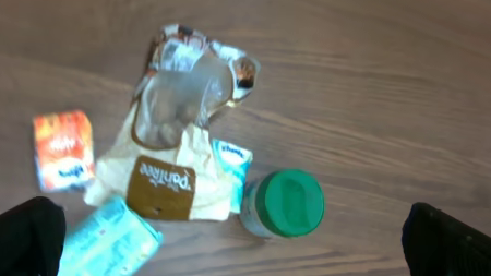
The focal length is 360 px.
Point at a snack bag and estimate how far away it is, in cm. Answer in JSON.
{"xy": [64, 157], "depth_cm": 35.4}
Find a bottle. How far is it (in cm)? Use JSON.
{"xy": [283, 212], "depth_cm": 34.5}
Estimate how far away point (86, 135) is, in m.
0.368
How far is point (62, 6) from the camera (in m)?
0.439
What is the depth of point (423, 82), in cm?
58.8
